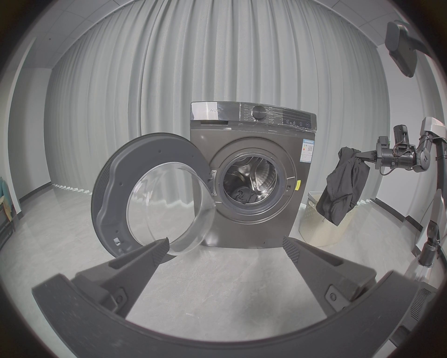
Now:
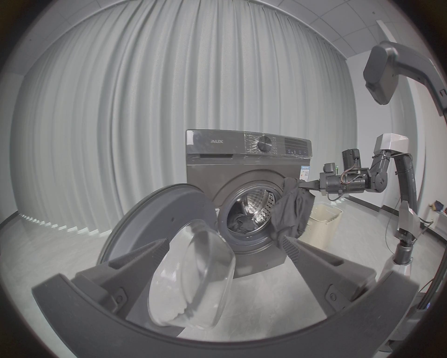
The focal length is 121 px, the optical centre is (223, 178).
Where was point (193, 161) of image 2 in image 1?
[195, 126]
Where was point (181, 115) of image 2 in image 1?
[200, 96]
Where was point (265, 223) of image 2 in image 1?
[267, 197]
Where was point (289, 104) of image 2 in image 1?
[310, 85]
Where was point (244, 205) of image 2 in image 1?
[251, 180]
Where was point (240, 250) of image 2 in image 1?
[236, 217]
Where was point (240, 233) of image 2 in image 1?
[239, 201]
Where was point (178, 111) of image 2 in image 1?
[197, 92]
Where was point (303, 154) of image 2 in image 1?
[305, 127]
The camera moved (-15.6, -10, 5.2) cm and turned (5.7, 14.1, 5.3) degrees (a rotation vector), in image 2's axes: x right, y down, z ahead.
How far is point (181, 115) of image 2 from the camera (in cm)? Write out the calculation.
Match in image 1: (200, 96)
Lens distortion: too large to triangulate
Estimated depth ≈ 84.0 cm
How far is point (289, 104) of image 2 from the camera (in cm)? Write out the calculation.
Match in image 1: (310, 85)
Lens distortion: too large to triangulate
Estimated depth ≈ 101.9 cm
